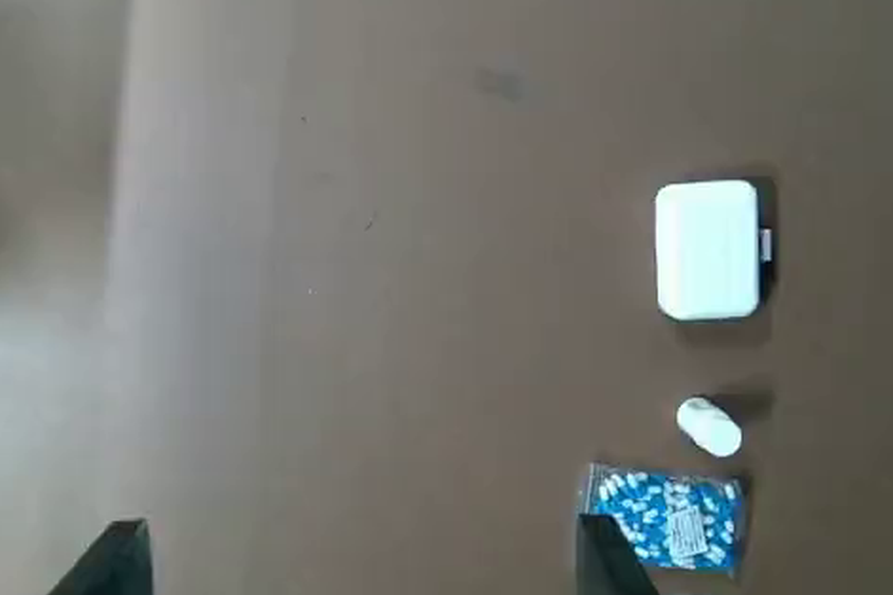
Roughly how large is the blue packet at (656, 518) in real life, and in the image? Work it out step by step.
Actual size ≈ 13.8 cm
Opposite edges: (582, 510), (742, 529)
Apparent size = sqrt((742 - 582)^2 + (529 - 510)^2) = 161 px
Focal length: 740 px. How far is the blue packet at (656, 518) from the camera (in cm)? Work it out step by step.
Depth = focal length * actual size / apparent size = 740 * 13.8 / 161 = 63.4 cm
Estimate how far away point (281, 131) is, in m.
0.597
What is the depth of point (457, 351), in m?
0.617
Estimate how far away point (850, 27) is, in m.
0.588
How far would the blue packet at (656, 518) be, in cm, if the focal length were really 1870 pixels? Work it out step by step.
Depth = focal length * actual size / apparent size = 1870 * 13.8 / 161 = 160.3 cm
